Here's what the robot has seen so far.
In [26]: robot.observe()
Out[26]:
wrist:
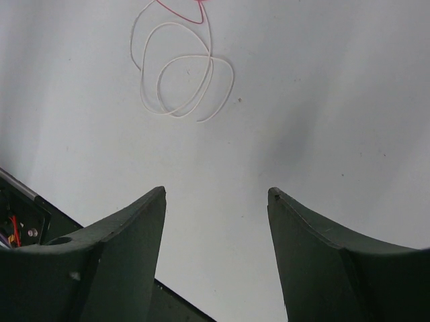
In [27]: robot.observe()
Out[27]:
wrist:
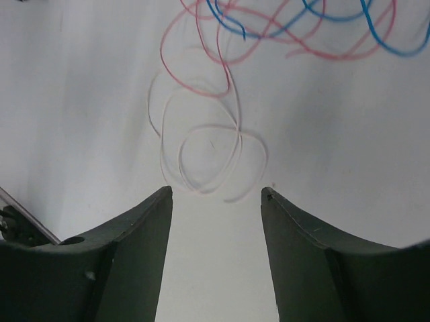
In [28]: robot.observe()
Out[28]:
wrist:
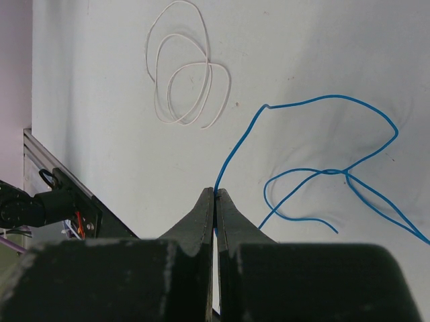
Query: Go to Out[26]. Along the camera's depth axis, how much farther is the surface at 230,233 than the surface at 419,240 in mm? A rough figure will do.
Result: 68 mm.
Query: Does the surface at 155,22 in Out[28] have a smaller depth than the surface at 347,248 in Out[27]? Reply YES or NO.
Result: NO.
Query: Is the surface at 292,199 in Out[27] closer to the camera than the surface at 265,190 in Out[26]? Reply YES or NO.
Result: YES.
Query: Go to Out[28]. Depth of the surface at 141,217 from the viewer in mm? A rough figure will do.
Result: 399 mm.
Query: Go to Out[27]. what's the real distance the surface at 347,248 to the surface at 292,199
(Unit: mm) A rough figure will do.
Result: 166 mm.
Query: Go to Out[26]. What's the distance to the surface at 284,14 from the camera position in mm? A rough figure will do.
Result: 253 mm.
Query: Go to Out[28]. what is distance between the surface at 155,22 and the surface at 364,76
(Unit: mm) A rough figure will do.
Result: 258 mm.
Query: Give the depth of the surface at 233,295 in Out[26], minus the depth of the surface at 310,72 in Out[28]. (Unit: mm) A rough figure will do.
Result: 80 mm.
